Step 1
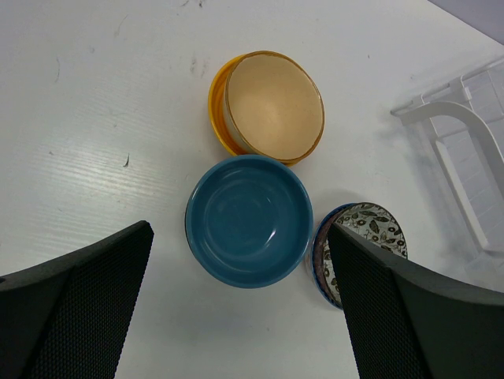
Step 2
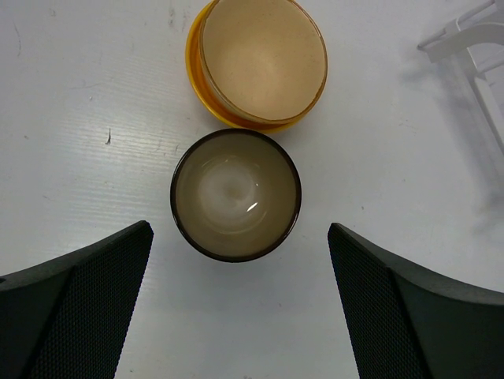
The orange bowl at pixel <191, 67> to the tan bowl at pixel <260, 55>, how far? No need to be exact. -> 79 millimetres
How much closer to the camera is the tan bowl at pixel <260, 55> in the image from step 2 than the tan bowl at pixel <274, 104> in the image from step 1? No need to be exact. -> 53 millimetres
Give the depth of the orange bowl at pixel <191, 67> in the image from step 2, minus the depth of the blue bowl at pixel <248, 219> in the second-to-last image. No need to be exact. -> -53 millimetres
